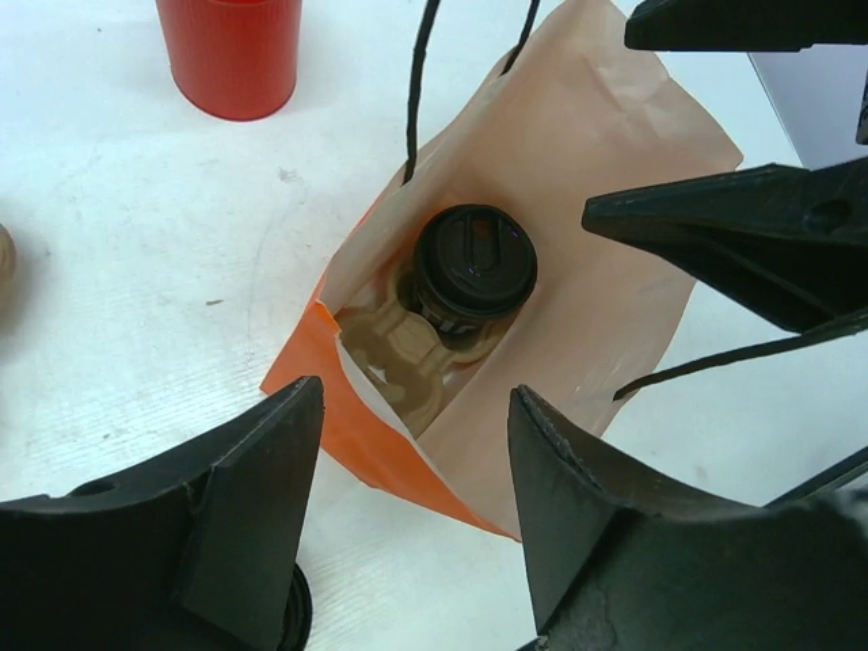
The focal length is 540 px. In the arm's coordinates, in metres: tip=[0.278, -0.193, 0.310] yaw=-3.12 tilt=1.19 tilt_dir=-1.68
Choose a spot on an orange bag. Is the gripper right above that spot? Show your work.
Orange bag: pixel (589, 118)
Spot straight below the gripper: (315, 450)
Offset right in the image ≈ 0.114 m
Offset up in the image ≈ 0.168 m
Image right, in the arm's axes = (cos(yaw), sin(yaw)) = (cos(-3.12), sin(-3.12)) = (-1.000, -0.022)
Image up, in the arm's axes = (-sin(yaw), cos(yaw)) = (0.022, -1.000)
Move = offset right × image right + offset up × image up = 0.114 × (-1.000, -0.022) + 0.168 × (0.022, -1.000) = (-0.110, -0.171) m
New position = tip + move = (0.278, -0.193) + (-0.110, -0.171) = (0.168, -0.364) m
Distance to move = √((-0.110)² + (-0.171)²) = 0.203 m
Lined up (within 0.02 m)? 0.203 ≥ 0.02, so no
